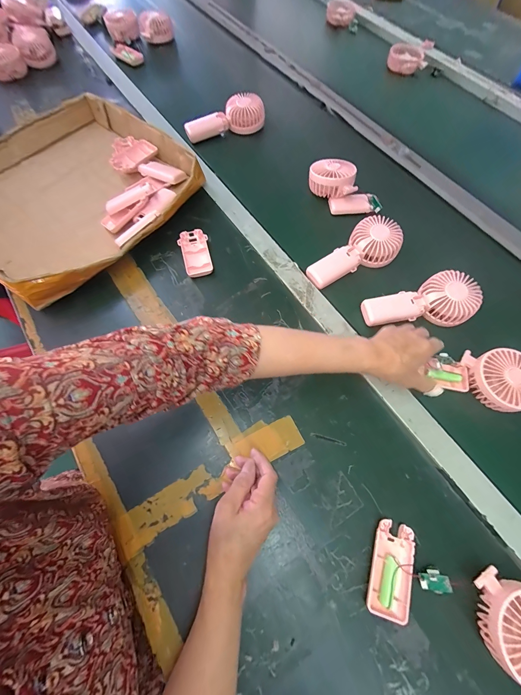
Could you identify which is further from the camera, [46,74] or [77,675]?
[46,74]

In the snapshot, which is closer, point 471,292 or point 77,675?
point 77,675

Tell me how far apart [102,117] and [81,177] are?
159mm

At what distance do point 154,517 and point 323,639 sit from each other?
23.5cm

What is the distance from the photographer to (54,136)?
616 millimetres

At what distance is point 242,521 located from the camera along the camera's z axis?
29.8cm

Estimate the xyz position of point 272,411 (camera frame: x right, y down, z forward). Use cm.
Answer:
(1.7, 9.3, 40.8)

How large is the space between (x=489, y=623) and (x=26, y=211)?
962mm

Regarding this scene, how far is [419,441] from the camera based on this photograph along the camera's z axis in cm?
39.1

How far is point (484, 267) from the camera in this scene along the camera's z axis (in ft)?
1.878

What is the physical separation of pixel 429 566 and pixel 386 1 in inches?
64.07

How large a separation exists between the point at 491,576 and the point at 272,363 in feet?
1.128

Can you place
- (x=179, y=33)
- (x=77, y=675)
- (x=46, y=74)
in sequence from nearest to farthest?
(x=77, y=675) → (x=46, y=74) → (x=179, y=33)

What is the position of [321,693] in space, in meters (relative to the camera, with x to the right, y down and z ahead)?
(0.064, 0.368, 0.298)

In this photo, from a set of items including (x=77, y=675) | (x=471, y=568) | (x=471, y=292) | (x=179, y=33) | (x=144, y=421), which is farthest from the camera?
(x=179, y=33)

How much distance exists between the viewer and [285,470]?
0.376 metres

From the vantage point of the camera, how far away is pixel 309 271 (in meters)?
0.487

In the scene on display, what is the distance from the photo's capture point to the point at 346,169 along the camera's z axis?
54.3 cm

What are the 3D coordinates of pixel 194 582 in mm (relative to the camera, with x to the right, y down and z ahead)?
(-77, 273, 326)

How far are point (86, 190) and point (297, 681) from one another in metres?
0.854

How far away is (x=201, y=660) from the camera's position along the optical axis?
0.262 m

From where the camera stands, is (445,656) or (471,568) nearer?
(445,656)

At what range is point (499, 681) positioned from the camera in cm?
30.4
